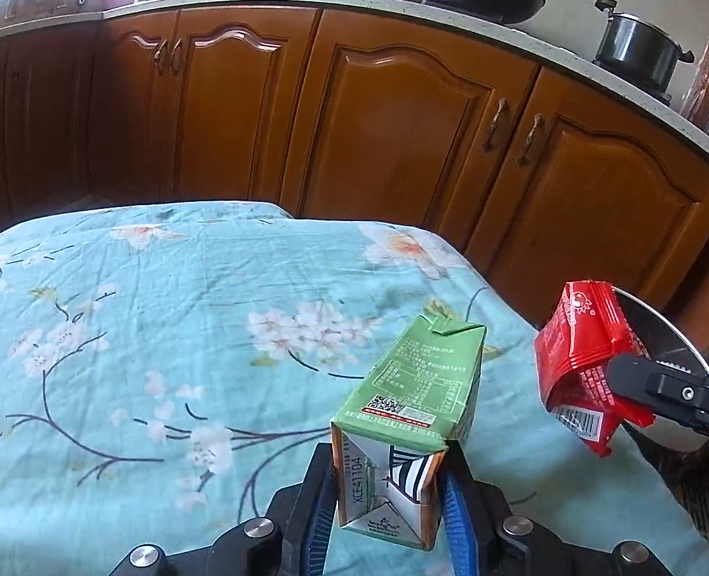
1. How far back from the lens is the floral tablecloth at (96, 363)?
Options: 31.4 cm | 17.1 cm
17.1 cm
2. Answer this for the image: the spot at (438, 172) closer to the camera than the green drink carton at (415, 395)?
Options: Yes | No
No
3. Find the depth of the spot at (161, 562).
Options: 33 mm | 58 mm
58 mm
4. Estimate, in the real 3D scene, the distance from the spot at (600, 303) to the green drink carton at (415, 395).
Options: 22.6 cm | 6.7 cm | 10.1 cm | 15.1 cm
10.1 cm
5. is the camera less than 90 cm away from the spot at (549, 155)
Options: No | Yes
Yes
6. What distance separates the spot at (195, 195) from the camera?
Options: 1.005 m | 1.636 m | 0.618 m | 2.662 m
1.005 m
